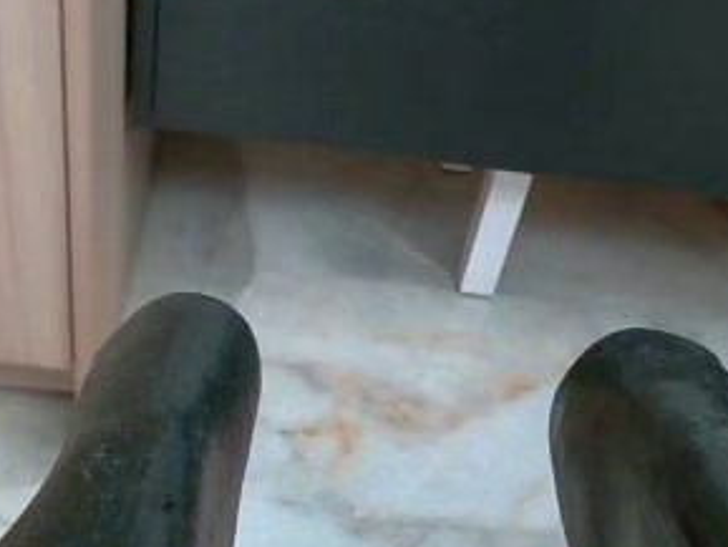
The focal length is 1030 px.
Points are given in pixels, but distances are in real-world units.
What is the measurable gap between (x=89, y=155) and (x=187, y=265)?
0.406m

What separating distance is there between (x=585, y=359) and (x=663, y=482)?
2.8cm

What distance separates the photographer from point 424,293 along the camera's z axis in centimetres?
112.8

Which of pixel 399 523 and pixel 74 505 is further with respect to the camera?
pixel 399 523

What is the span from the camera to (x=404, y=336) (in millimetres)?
1066

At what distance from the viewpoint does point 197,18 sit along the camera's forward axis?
80.8cm

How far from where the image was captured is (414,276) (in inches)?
45.23

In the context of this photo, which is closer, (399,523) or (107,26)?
(107,26)

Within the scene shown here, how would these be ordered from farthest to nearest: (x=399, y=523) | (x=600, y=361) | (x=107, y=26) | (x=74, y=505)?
1. (x=399, y=523)
2. (x=107, y=26)
3. (x=600, y=361)
4. (x=74, y=505)

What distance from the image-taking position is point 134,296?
1.030 meters

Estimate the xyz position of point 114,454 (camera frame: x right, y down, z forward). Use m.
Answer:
(-0.018, 0.013, 0.072)

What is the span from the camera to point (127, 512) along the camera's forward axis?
66 mm

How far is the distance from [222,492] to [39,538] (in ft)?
0.076

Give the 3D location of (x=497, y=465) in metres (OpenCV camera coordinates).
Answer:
(0.124, 0.178, 0.949)

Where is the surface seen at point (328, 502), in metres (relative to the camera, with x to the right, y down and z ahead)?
(-0.030, 0.198, 0.878)

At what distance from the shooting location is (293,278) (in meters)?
1.107

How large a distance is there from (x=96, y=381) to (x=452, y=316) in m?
1.023

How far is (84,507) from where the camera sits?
2.61 inches

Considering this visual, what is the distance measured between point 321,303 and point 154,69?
1.114 feet

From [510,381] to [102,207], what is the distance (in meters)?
0.468

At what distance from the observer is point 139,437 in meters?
0.074

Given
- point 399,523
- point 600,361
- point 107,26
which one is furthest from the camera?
point 399,523
